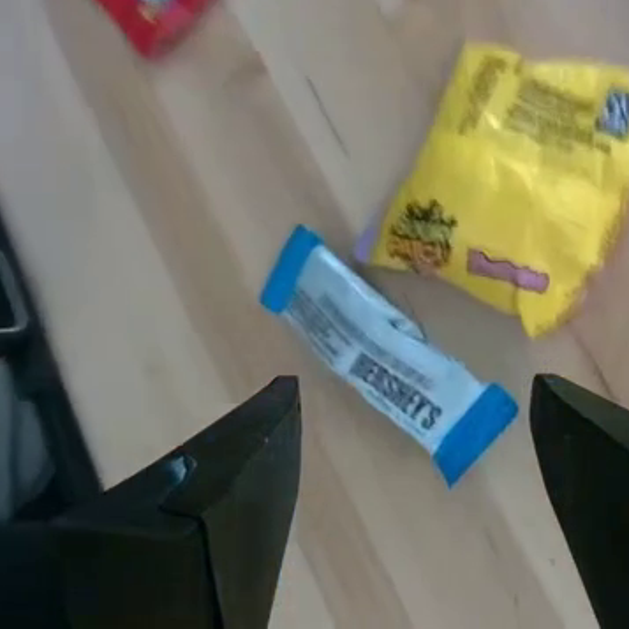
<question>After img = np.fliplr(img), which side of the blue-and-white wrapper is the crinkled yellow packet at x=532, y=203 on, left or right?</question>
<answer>left</answer>
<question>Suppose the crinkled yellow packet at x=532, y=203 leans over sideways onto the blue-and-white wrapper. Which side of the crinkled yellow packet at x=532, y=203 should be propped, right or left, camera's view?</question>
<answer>left</answer>
